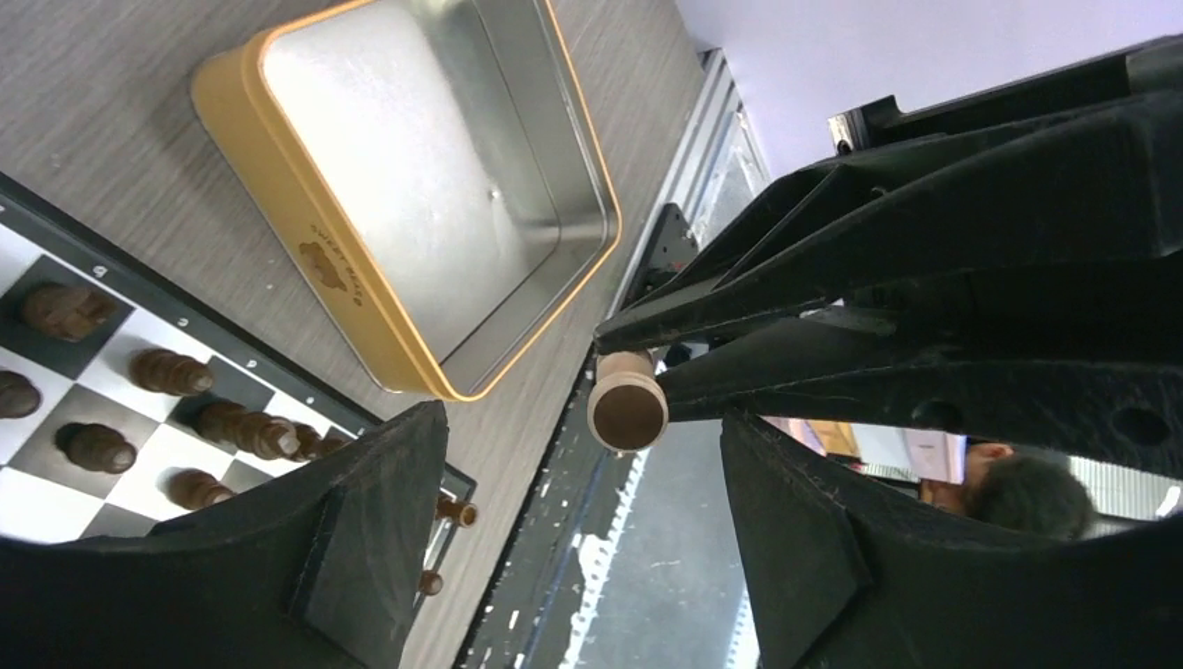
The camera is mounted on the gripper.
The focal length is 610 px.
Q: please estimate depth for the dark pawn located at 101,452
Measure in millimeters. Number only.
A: 201
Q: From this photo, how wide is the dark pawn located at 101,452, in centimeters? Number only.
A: 1.6
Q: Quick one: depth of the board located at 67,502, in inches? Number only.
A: 8.2
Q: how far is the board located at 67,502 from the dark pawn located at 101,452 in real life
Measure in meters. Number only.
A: 0.026
